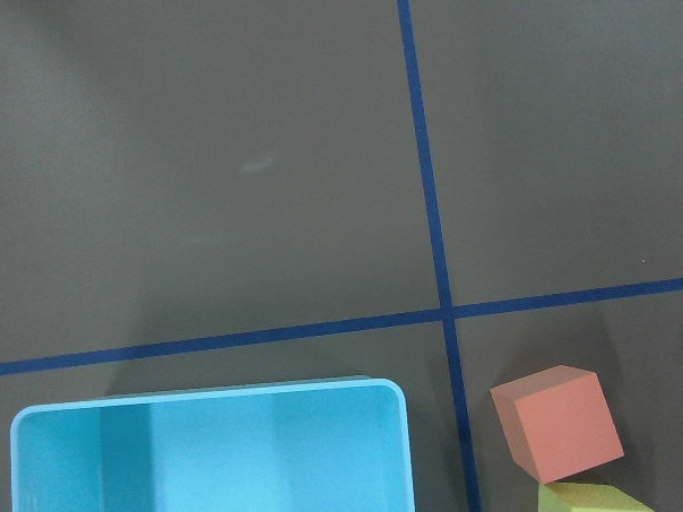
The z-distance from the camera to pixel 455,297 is 43.3 cm.
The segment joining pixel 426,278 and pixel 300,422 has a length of 15.5 cm.
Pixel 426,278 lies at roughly 43.4 cm from the camera.
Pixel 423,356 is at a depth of 42.7 cm.
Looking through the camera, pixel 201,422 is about 41.5 cm away.
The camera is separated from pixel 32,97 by 44.3 cm.
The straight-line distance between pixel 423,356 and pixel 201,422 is 18.5 cm.
